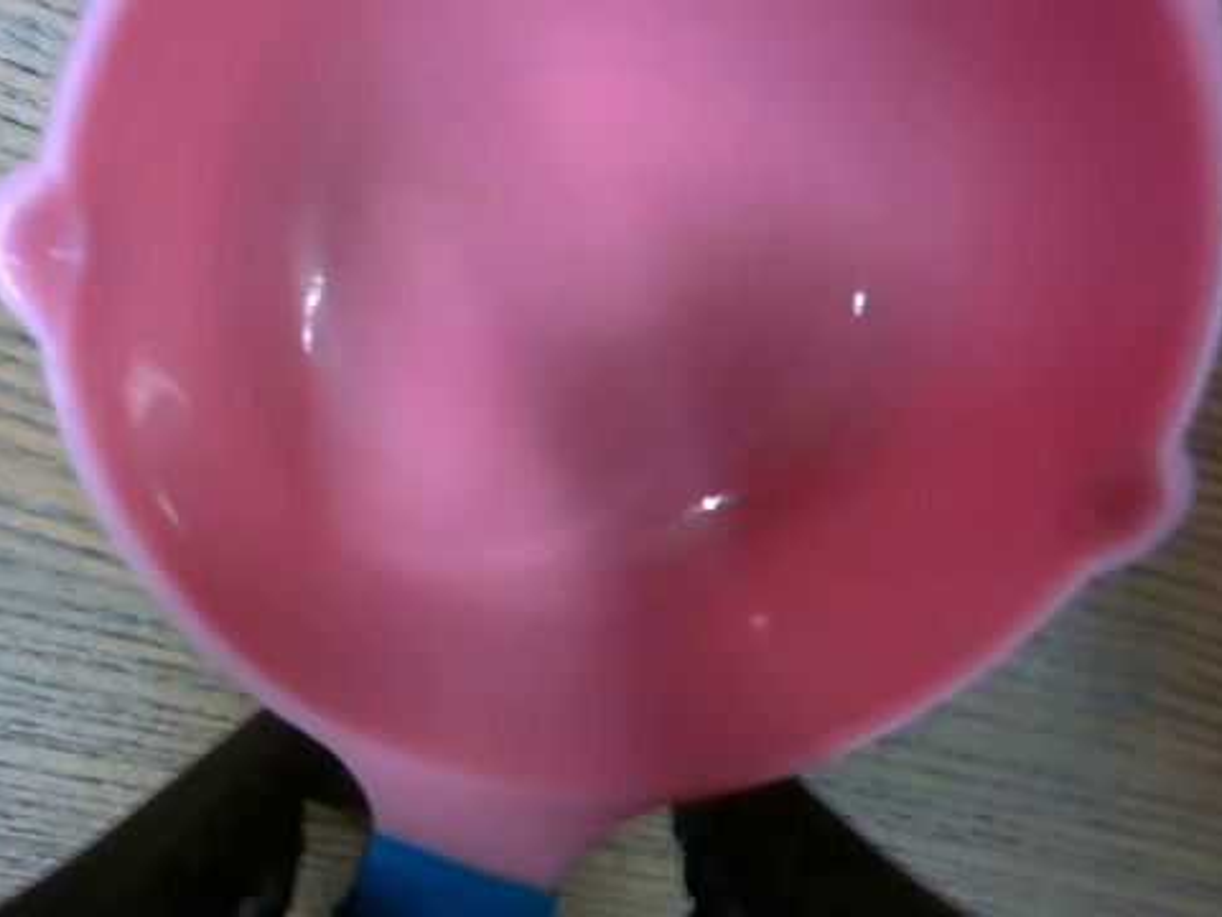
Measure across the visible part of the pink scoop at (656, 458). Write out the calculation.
Actual size ≈ 12.7 cm
Edge pixels: (72, 458), (1185, 458)
Apparent size = 1185 − 72 = 1113 px
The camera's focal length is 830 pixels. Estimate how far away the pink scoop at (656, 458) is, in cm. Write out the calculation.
Depth = focal length × actual size ÷ apparent size = 830 × 12.7 ÷ 1113 = 9.5 cm
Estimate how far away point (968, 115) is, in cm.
8.3
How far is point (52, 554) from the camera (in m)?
0.091
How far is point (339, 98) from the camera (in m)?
0.080
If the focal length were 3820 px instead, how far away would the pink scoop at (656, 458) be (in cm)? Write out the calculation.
Depth = focal length × actual size ÷ apparent size = 3820 × 12.7 ÷ 1113 = 43.6 cm
